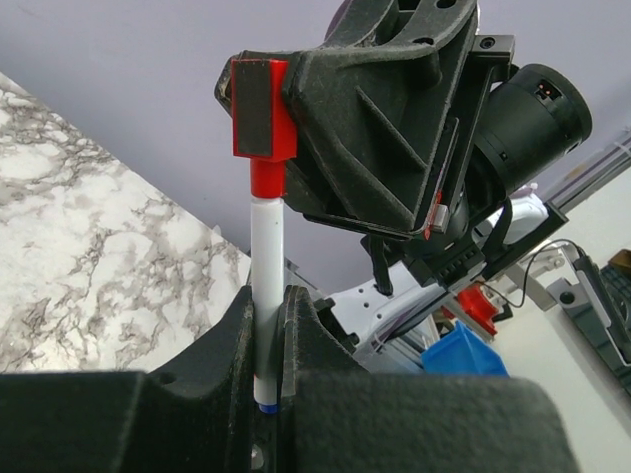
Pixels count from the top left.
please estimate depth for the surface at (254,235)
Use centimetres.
11.5 cm
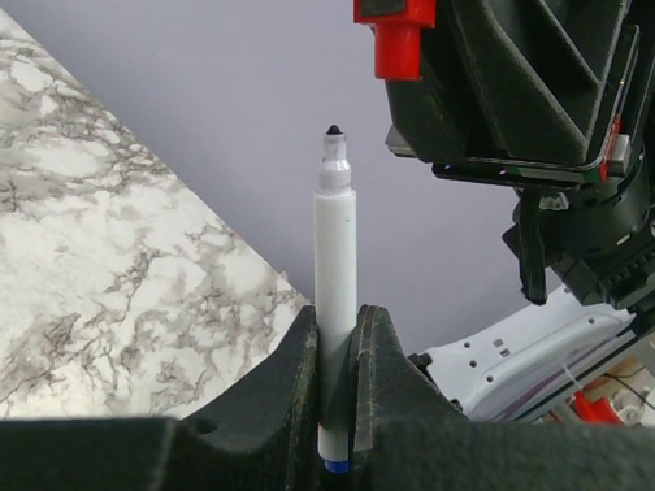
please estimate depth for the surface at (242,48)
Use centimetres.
69.8 cm
